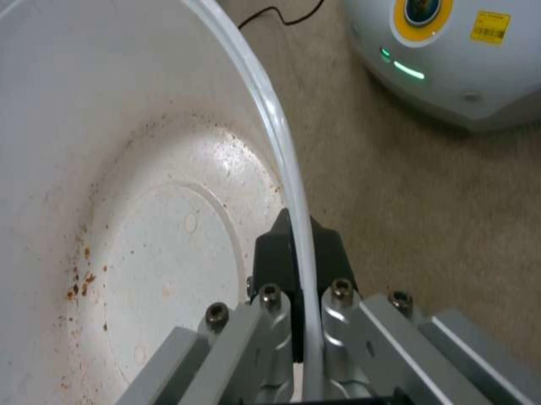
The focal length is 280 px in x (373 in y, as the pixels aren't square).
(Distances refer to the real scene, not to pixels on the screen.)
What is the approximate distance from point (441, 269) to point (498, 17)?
0.375m

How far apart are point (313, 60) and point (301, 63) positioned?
38 millimetres

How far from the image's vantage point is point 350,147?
0.735m

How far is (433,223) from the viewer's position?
2.021 feet

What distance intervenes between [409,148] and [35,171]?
68.6 cm

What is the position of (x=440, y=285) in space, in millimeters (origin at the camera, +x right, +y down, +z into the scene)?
(371, 136, 598)

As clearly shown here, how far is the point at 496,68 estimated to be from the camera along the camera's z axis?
41.2 centimetres

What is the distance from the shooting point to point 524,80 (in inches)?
15.96

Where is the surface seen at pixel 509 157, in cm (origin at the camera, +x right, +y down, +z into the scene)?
(48.5, -6.9, 55.6)

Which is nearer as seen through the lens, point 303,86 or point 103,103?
point 103,103

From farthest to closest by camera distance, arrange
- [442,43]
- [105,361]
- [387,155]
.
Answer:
[387,155]
[442,43]
[105,361]

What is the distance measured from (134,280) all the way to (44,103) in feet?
0.371

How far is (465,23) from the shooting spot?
41.2 centimetres

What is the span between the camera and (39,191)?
0.205m

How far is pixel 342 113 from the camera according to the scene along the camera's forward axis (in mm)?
752

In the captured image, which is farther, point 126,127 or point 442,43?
point 442,43

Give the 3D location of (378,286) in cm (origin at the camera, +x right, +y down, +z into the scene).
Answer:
(26.3, 15.5, 67.4)

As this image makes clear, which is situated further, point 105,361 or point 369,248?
point 369,248

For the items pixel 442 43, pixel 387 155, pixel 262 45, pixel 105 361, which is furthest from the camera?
pixel 262 45

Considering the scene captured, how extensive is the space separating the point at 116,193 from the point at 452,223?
2.113ft

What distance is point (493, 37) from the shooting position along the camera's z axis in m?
0.401

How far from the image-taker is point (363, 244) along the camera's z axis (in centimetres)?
70.1

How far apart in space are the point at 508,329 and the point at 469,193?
0.213m
